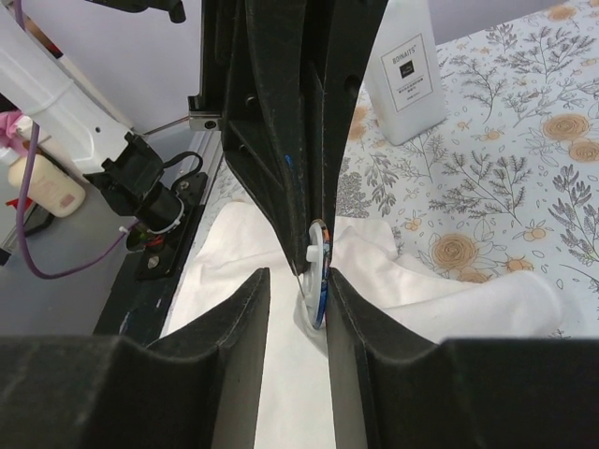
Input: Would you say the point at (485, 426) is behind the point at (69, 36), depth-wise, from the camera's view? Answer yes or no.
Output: No
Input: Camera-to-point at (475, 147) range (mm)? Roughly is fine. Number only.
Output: 406
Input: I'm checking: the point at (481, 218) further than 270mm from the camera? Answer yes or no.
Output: Yes
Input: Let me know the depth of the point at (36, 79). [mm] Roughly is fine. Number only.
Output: 374
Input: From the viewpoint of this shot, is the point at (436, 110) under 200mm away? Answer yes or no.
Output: No
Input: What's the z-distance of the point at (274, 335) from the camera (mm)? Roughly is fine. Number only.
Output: 366
